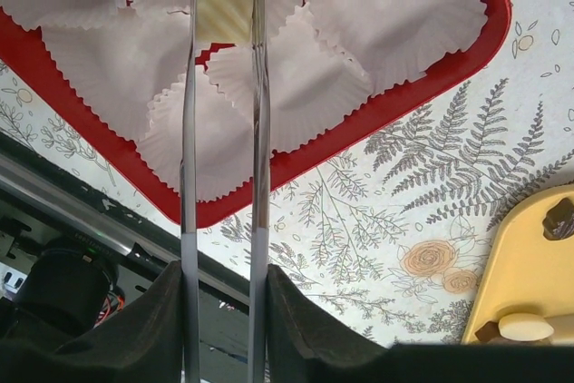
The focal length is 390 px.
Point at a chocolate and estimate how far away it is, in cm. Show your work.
Position in the image: (561, 222)
Edge pixels: (550, 208), (570, 235)
Span in the image = sqrt((570 - 550)^2 + (235 - 208)^2) = 34 px
Physical span ≈ 2.2 cm
Distance from the camera = focal length * physical span / span in the image = 390 * 2.2 / 34 = 25.2 cm
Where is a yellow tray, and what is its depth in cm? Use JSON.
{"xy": [545, 280], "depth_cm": 30.7}
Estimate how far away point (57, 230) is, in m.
0.304
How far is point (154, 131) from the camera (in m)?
0.223
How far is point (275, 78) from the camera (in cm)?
22.2
